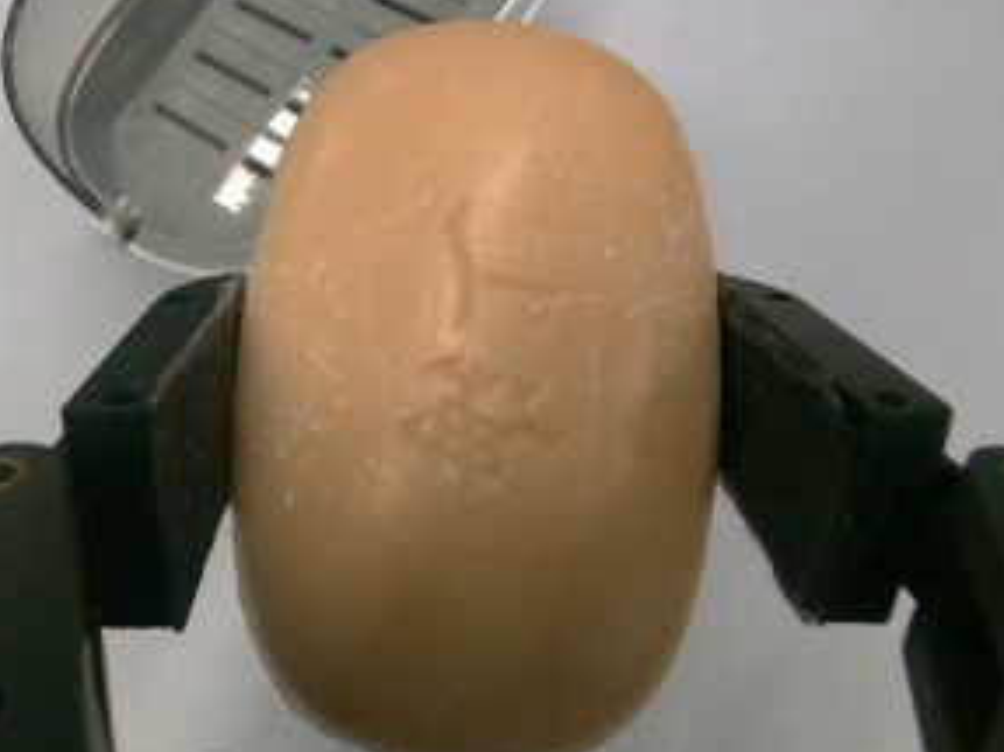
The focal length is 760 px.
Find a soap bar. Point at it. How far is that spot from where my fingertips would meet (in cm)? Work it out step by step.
Where the fingertips would meet: pixel (457, 313), depth ~ 10.8 cm
Soap bar: pixel (477, 410), depth ~ 7.9 cm
Forward = object depth - fingertip depth = 7.9 - 10.8 = -2.9 cm
Right of the fingertips ~ 0.1 cm
Down from the fingertips ~ 1.1 cm
Distance = sqrt(forward**2 + right**2 + down**2) = sqrt((-2.9)**2 + 0.1**2 + 1.1**2) = 3.1 cm
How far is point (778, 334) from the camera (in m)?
0.088
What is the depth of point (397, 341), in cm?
8.1
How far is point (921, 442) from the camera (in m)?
0.072
